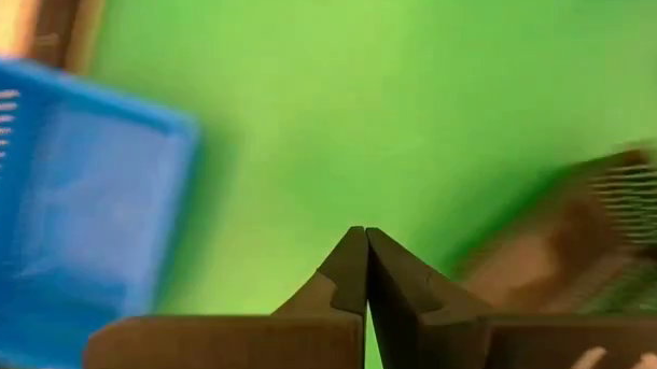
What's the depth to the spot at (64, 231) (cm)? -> 23.1
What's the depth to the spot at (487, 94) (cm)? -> 24.8
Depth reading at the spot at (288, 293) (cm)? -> 25.1
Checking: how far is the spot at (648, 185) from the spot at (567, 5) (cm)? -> 13.7
